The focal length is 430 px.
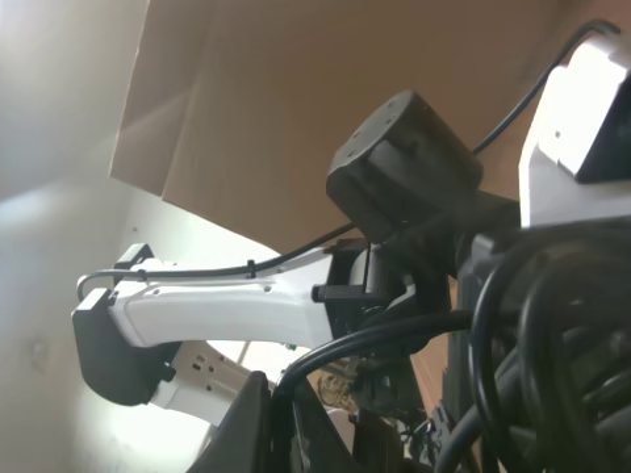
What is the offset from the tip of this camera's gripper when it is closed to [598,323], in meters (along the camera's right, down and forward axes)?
(0.085, -0.011, 0.027)

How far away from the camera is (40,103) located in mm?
2396

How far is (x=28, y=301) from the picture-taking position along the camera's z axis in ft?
9.290

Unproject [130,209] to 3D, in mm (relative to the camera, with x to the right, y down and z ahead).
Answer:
(-1194, -174, 2659)

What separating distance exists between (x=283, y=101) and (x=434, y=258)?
2.293ft

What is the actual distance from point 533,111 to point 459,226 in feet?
1.898

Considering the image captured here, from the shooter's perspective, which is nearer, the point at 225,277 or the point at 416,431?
the point at 225,277

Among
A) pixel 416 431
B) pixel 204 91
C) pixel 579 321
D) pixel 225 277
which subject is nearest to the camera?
pixel 579 321

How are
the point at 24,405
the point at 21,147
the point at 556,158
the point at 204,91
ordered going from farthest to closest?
1. the point at 24,405
2. the point at 21,147
3. the point at 204,91
4. the point at 556,158

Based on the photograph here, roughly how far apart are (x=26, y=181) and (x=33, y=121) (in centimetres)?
38.9

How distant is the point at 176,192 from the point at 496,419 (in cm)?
93.2

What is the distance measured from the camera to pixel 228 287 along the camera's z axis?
0.318 metres

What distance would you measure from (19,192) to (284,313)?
2953 millimetres

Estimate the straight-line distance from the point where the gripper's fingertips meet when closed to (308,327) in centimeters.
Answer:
20.9

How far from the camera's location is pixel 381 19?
2.683 ft

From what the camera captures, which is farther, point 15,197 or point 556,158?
point 15,197

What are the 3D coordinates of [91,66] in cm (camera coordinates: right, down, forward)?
(-129.6, -98.5, 234.7)

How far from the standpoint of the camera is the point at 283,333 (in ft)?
1.027

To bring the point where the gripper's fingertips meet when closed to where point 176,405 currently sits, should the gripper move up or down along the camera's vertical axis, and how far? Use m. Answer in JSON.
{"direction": "down", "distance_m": 0.127}

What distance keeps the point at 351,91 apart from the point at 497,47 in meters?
0.276

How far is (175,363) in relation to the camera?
15.18 inches

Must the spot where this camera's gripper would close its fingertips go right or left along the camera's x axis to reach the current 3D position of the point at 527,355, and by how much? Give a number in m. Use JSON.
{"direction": "right", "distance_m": 0.065}

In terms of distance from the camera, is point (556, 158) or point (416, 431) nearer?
point (556, 158)

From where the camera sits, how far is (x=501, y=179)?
717 mm

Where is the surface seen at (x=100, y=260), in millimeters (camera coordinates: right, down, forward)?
(-1423, 162, 2704)

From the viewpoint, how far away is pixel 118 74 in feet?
7.776

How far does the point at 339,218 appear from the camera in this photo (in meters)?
0.932
